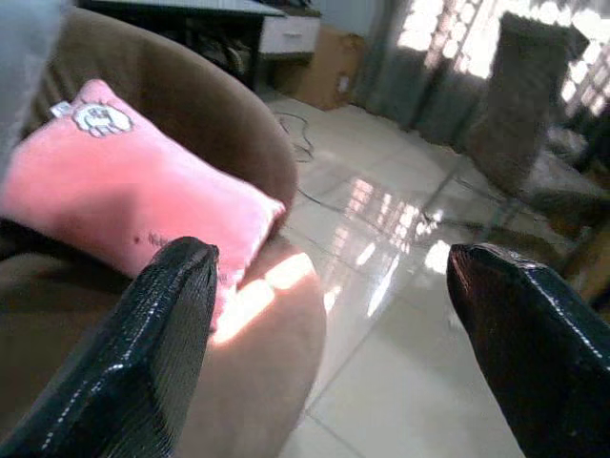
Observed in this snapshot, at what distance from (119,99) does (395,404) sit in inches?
33.53

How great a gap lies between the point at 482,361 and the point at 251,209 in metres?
0.54

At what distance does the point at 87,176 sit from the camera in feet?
1.74

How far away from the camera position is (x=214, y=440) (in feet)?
1.42

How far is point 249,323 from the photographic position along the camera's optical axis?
0.56 m

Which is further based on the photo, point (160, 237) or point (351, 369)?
point (351, 369)

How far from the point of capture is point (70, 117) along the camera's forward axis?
55.4cm

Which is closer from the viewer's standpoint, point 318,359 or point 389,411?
point 318,359

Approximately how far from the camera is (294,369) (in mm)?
545

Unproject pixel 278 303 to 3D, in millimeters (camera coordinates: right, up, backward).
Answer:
(-43, -120, -610)

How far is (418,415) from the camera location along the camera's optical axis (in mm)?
900

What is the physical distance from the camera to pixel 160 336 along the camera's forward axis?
0.06 meters

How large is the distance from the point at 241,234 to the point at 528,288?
52.8 cm

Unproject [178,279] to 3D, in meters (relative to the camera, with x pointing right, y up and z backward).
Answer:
(-0.024, -0.010, -0.073)

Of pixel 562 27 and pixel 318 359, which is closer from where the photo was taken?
pixel 318 359

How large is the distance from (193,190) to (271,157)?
8.05 inches

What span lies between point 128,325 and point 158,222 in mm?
506

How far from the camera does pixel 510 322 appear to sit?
77 millimetres

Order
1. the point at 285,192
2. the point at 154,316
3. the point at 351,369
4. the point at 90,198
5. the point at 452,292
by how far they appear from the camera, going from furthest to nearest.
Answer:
the point at 351,369 > the point at 285,192 > the point at 90,198 > the point at 452,292 > the point at 154,316

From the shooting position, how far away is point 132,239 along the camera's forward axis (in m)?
0.53

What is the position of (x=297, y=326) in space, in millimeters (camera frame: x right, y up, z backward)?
(-13, -152, -596)

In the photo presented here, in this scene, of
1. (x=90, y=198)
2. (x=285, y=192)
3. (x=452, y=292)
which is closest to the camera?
(x=452, y=292)

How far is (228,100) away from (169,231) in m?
0.30
